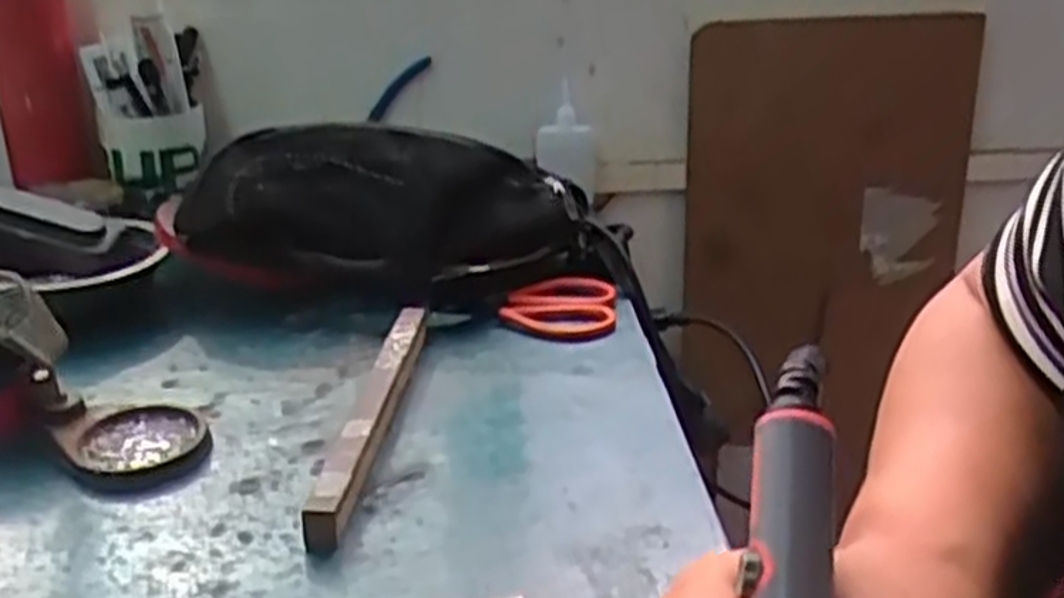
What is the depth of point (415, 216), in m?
0.629
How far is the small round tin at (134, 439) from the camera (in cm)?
53.8
